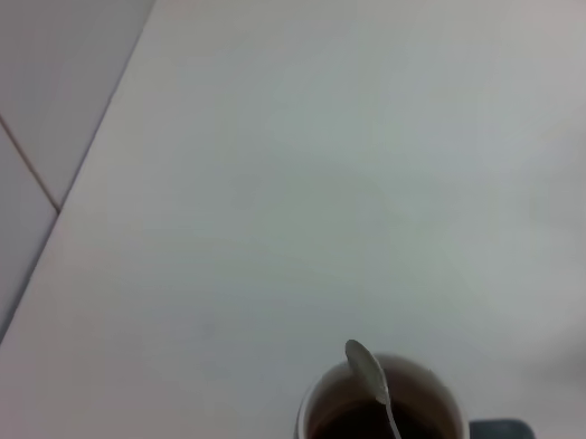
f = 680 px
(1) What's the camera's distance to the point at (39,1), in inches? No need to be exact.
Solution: 18 in
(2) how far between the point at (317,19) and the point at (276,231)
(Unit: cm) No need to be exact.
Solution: 24 cm
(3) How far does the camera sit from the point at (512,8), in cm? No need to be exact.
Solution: 61 cm
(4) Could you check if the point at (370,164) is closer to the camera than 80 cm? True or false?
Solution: true
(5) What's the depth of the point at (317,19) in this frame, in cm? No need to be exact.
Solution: 63 cm
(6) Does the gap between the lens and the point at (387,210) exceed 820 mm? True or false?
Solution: false
